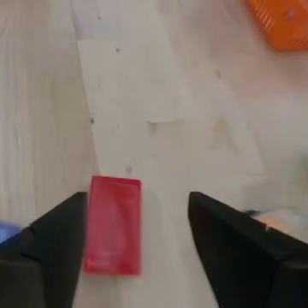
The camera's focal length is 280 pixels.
- Is the separation between the spot at [55, 112] and the camera under 5 in? Yes or no?
- no
- Estimate depth: the red flat rectangle at [114, 224]. No need to be exact. Answer in a sentence.
- Its depth is about 6 in.
- Compared with the spot at [133, 33], is the spot at [139, 173] closer to the camera? Yes or no?
- yes
- Please estimate how far the red flat rectangle at [114, 224] lies from the spot at [139, 173]. No need to be exact. Answer in a sentence.
- The distance is about 2 in.
- how far the spot at [188, 159] from the spot at [133, 33]
No need to be exact. Tell me briefly.
- approx 5 in
- How far off is the spot at [33, 90] from whoever took this picture? No need to be exact. Tell me briefly.
- Looks like 8 in.
- Work out how far the spot at [188, 159] is from the camera's viewpoint. No need to be exact. Answer in a sentence.
- The depth is 9 in.
